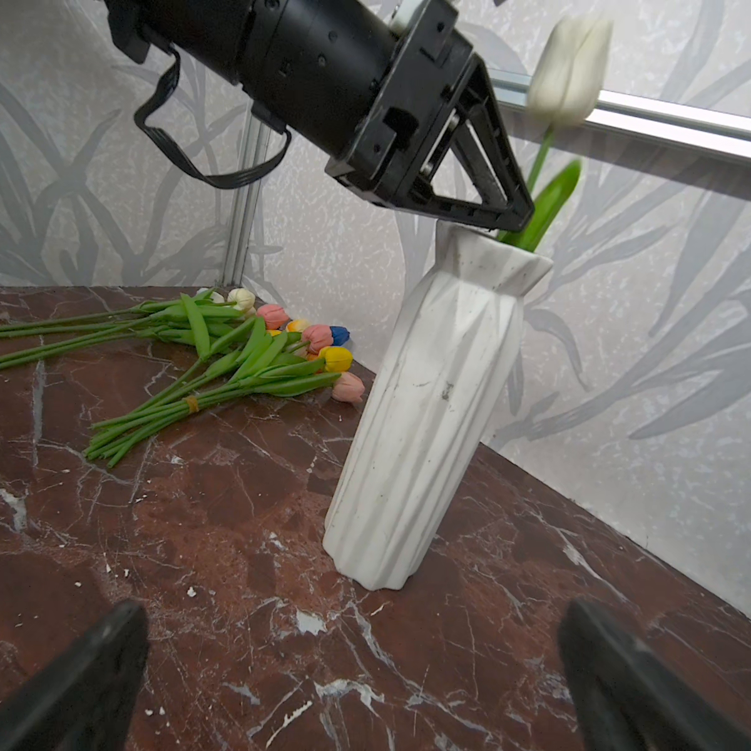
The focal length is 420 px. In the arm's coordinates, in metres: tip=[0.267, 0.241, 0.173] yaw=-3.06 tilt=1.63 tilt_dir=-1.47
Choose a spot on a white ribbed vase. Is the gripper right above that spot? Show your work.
White ribbed vase: pixel (458, 332)
Going straight down, the gripper lands: below the picture
Gap right in the picture ≈ 0.057 m
Gap up in the picture ≈ 0.162 m
Picture right, in the arm's axes = (cos(yaw), sin(yaw)) = (cos(-3.06), sin(-3.06)) = (-0.997, -0.082)
Picture up, in the arm's axes = (-sin(yaw), cos(yaw)) = (0.082, -0.997)
Move = gap right · picture right + gap up · picture up = 0.057 · (-0.997, -0.082) + 0.162 · (0.082, -0.997) = (-0.044, -0.166) m
Target = tip + move = (0.267, 0.241) + (-0.044, -0.166) = (0.223, 0.075) m
Length of the move = √((-0.044)² + (-0.166)²) = 0.172 m
Lined up (within 0.02 m)? 0.172 ≥ 0.02, so no
